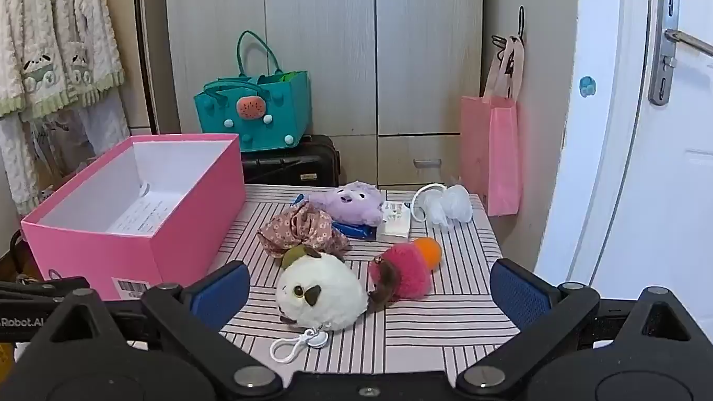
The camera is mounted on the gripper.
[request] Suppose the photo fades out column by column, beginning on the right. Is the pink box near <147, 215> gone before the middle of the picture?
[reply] no
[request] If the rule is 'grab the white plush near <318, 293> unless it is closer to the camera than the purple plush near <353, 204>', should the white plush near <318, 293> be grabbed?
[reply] no
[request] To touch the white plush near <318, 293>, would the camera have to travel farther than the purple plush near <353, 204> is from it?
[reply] no
